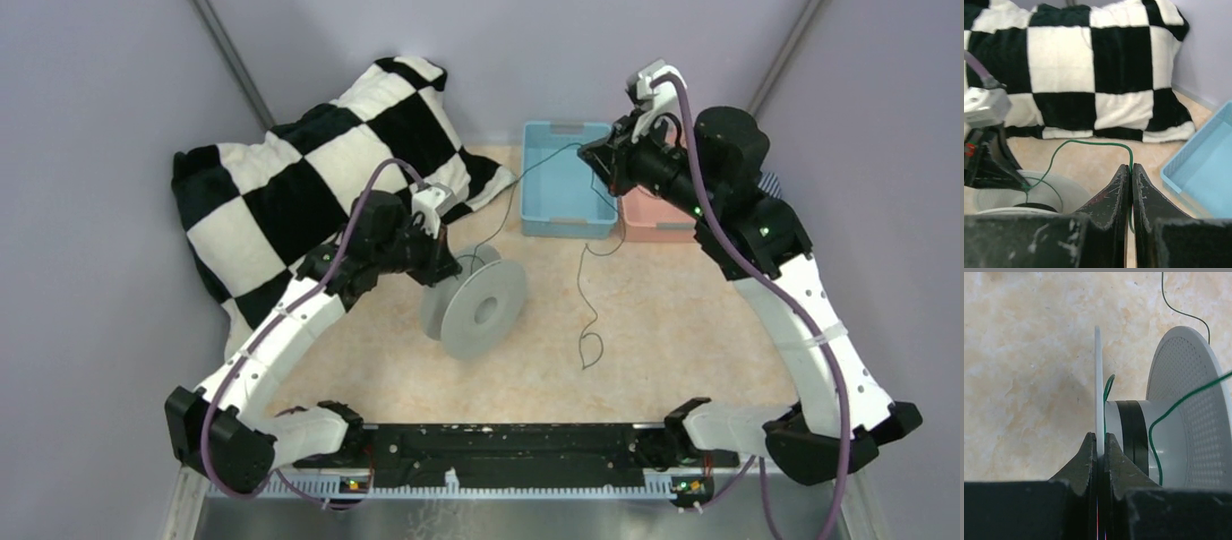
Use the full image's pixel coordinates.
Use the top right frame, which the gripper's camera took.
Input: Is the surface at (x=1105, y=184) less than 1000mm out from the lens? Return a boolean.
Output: True
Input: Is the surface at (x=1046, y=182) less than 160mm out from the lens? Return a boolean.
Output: False
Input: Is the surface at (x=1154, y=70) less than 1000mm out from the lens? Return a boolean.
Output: True
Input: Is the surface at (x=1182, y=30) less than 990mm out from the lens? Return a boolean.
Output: True
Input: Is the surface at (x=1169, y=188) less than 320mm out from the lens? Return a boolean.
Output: False
